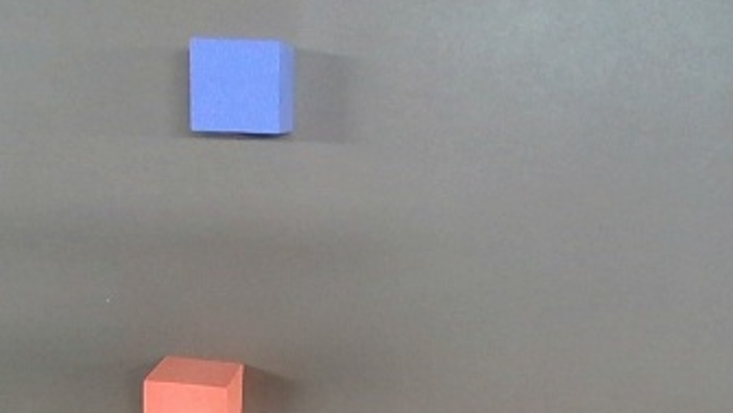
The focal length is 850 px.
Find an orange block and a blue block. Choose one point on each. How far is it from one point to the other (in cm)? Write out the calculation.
Orange block: pixel (193, 396), depth ≈ 61.6 cm
Blue block: pixel (241, 75), depth ≈ 55.7 cm
Gap across the image ≈ 22.3 cm
Depth gap = 61.6 - 55.7 = 5.9 cm
Distance = sqrt(gap across the image^2 + depth gap^2) = sqrt(22.3^2 + 5.9^2) = 23.1 cm
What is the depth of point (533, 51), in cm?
60.1
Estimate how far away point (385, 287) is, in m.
0.65
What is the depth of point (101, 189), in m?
0.64
